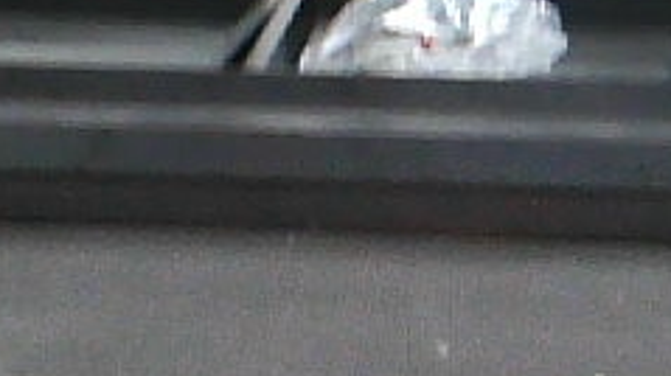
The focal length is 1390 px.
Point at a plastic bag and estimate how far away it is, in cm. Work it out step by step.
Pixel: (419, 21)
Edge pixels: (336, 21), (561, 27)
Size in pixels = sqrt((561 - 336)^2 + (27 - 21)^2) = 225 px
Actual size: about 27.9 cm
Distance from the camera = focal length * actual size / size in pixels = 1390 * 27.9 / 225 = 172.4 cm
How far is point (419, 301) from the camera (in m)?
0.873
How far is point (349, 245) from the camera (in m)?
0.958
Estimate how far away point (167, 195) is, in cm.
97.3
